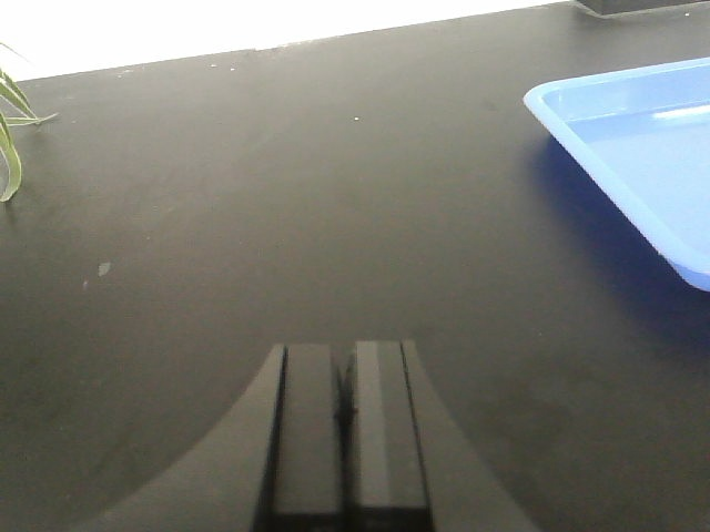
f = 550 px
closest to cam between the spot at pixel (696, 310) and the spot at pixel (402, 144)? the spot at pixel (696, 310)
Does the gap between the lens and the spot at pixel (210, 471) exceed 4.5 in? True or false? false
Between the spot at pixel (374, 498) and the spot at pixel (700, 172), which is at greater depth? the spot at pixel (700, 172)
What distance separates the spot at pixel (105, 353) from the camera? about 12.4 in
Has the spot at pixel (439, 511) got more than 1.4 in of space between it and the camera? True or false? true
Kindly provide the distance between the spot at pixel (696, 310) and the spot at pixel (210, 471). about 11.3 in
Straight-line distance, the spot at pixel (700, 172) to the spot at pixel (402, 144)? about 8.7 in
